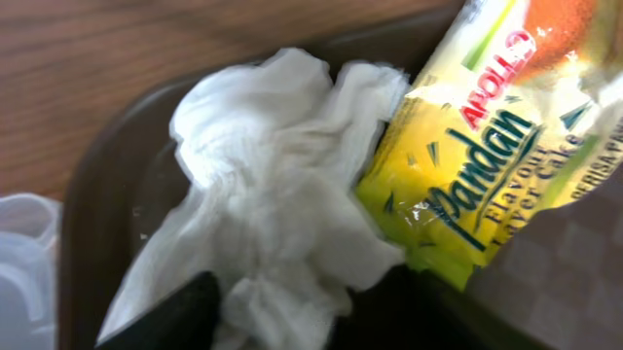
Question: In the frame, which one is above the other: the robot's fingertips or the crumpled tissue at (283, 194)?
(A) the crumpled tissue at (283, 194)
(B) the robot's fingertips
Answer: A

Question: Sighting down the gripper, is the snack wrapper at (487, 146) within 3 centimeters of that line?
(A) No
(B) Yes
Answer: A

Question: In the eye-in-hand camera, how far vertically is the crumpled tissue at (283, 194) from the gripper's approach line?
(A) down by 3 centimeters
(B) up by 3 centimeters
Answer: B

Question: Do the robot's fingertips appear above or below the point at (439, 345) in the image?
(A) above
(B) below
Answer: A

